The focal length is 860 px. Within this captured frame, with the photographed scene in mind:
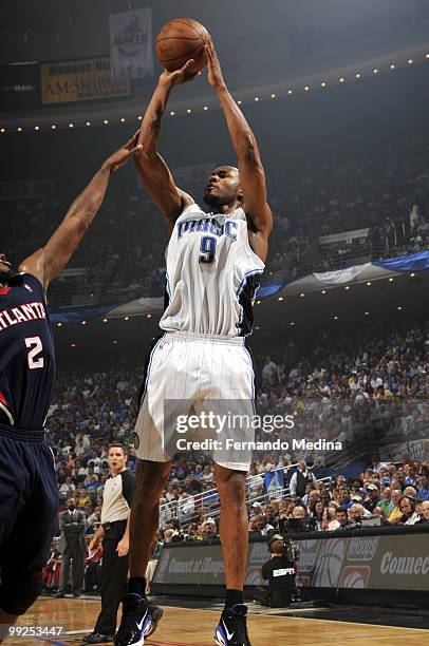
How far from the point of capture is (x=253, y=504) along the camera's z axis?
11828 mm

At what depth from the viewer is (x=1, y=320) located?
3.71 metres

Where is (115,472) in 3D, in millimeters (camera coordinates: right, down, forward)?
(-940, 1423, 8172)

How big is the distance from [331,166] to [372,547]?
61.4 feet

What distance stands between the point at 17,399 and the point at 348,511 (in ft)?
25.5

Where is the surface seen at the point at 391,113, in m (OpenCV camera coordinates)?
(5.46, -6.47, 26.48)

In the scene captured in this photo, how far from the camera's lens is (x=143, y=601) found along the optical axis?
397 cm

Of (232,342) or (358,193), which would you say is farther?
(358,193)

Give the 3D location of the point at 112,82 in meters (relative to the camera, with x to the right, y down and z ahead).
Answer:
(-3.36, -7.93, 28.33)

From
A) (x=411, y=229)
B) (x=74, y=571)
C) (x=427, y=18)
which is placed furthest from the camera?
(x=427, y=18)

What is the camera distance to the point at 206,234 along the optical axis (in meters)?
4.42

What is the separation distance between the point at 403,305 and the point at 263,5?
11971 millimetres

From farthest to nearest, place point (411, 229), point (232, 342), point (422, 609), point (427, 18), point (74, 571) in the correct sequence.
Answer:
point (427, 18), point (411, 229), point (74, 571), point (422, 609), point (232, 342)

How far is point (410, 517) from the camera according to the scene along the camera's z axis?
9.91 metres

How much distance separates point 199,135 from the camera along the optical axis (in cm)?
2966

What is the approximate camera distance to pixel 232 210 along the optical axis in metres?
4.69

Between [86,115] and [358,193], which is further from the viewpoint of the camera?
[86,115]

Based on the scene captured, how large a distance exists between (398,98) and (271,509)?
18184 mm

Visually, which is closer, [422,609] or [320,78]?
[422,609]

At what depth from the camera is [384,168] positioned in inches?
982

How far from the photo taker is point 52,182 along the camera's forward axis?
1196 inches

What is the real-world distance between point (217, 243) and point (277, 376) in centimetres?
1923

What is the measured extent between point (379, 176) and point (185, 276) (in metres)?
21.2
